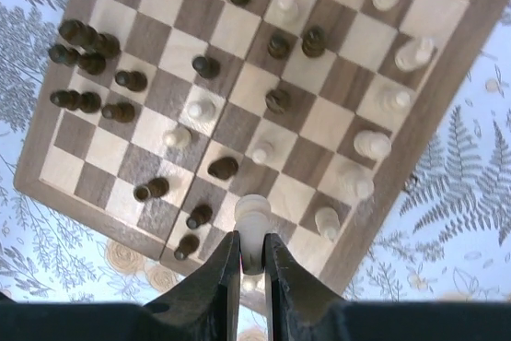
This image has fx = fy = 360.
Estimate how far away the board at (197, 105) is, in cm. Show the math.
True size ≈ 29.9 cm
Edge pixels: (42, 87), (431, 134)
Size in the image = √((431 - 42)² + (134 - 87)²) = 392 px
Depth = focal length × true size / size in the image = 360 × 29.9 / 392 = 27.5 cm
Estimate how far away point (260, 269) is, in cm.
14.3
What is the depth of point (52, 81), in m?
0.284
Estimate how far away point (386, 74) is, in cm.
24.9
